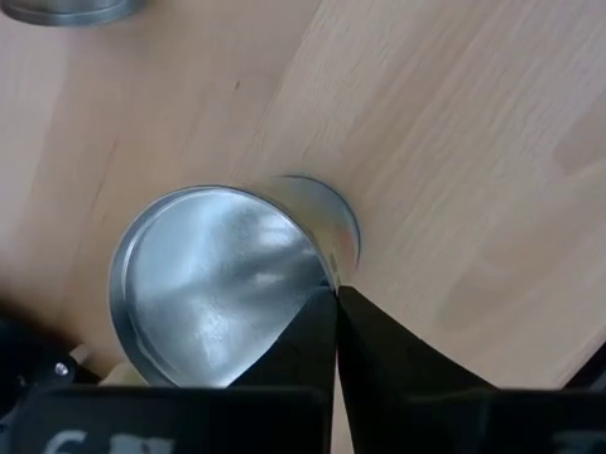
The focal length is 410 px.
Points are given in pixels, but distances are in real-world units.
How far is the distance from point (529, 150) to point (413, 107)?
0.184ft

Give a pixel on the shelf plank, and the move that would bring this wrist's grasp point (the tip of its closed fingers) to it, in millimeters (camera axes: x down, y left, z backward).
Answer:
[493,150], offset (-55, -80, -80)

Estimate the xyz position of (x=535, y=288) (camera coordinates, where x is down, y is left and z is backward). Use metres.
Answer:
(0.030, -0.115, -0.204)

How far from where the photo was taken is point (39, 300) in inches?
12.04

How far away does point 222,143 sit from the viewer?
0.254 meters

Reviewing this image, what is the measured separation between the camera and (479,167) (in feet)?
0.632

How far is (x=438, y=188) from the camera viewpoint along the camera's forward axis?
0.198 meters

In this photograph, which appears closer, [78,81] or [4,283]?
[78,81]

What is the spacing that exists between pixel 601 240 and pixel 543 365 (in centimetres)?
7.1

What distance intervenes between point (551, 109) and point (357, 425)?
6.61 inches

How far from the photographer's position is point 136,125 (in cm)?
25.9

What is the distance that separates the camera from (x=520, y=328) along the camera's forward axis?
0.211 metres

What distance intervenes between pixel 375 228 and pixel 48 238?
237mm

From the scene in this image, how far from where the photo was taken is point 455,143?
0.191 meters

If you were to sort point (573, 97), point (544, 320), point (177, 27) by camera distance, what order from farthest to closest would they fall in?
point (177, 27) > point (544, 320) > point (573, 97)

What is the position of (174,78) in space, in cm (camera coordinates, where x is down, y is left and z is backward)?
(-9.1, 7.8, -24.8)

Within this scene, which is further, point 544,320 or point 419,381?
point 544,320

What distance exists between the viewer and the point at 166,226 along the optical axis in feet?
0.375

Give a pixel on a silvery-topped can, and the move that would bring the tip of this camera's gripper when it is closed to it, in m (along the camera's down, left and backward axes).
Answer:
[222,296], offset (0.000, 0.031, -0.008)
